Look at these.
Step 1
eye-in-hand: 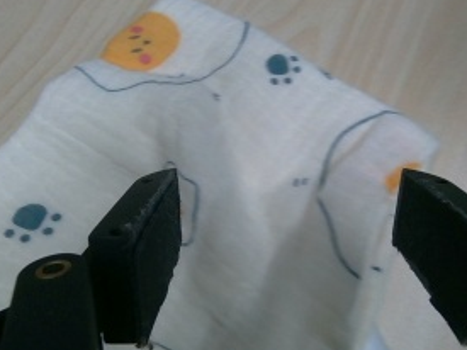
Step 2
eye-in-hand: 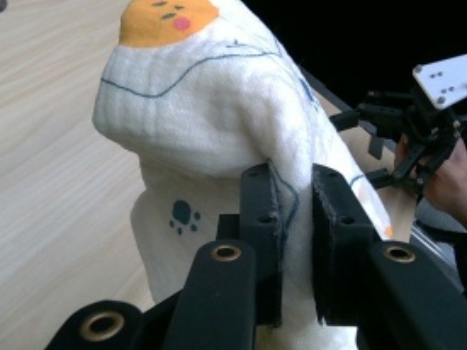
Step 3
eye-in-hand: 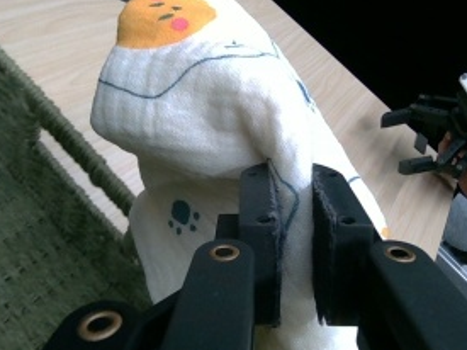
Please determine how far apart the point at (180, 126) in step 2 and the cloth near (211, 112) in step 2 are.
They're about 1.0 cm apart.

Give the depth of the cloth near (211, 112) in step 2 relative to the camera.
Around 11.0 cm.

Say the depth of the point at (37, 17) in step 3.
It's 38.5 cm away.

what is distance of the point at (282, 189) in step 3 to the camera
The camera is 9.9 cm from the point at (282, 189) in step 3.

